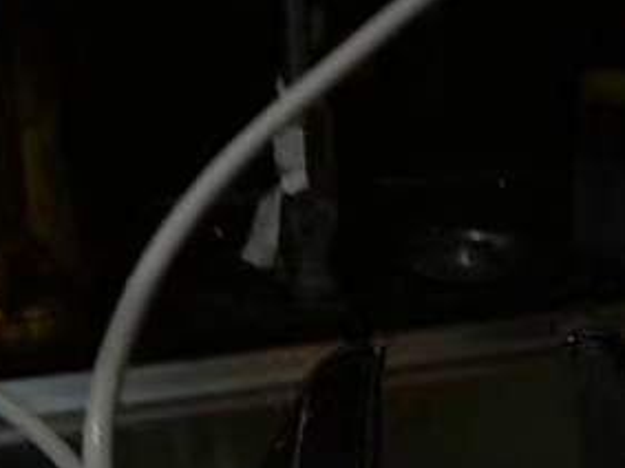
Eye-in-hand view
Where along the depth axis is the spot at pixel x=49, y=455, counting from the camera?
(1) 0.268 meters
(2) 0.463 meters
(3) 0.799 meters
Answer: (2)
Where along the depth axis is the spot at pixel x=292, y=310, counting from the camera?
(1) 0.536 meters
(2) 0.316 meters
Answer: (1)
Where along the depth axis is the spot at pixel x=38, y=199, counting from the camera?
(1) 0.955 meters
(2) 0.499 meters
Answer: (2)
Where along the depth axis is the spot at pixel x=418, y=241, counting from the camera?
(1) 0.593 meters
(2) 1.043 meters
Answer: (1)
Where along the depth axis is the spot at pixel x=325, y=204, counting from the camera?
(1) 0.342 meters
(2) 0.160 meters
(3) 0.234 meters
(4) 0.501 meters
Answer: (4)
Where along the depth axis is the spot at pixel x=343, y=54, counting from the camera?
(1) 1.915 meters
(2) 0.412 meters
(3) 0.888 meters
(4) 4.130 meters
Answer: (2)
